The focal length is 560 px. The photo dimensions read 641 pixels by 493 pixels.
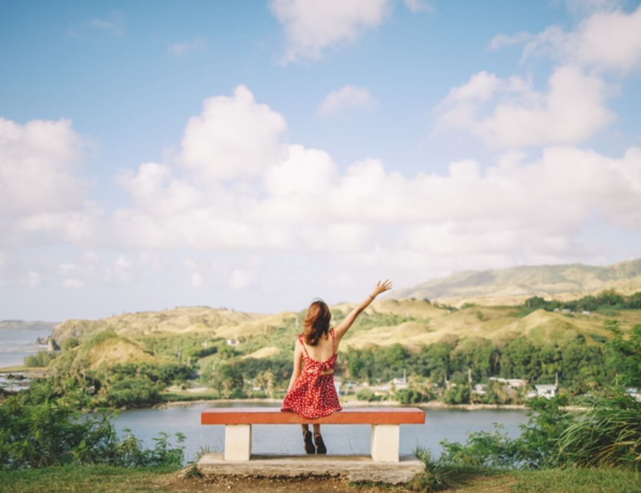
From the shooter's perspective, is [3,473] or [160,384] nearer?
[3,473]

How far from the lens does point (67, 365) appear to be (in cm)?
7250

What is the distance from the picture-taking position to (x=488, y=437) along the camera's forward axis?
930 centimetres

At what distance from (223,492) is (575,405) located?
4938 mm

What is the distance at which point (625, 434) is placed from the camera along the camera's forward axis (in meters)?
5.41

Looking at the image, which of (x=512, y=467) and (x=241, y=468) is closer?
(x=241, y=468)

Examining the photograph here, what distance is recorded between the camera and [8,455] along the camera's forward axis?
6.37 meters

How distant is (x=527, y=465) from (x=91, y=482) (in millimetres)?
5590

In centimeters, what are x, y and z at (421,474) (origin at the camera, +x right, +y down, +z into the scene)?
(89, 199, 489)

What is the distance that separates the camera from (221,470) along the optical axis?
4.94 m

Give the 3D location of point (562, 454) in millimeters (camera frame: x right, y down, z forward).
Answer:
(2551, 2199, 5898)

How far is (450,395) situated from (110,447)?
60111mm

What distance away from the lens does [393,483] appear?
4859mm

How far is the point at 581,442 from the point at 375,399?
5942cm

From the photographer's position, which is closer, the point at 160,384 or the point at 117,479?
the point at 117,479

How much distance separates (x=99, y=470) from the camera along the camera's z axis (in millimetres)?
5531

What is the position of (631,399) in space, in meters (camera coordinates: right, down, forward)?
(3.22, 1.58, 5.79)

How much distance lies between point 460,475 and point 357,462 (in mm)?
1167

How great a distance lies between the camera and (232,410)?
5.03 metres

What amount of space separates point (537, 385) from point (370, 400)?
69.4 feet

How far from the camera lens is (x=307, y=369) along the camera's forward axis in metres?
5.07

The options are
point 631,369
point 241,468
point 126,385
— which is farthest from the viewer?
point 126,385

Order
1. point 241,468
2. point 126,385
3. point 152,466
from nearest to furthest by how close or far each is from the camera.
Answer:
point 241,468, point 152,466, point 126,385
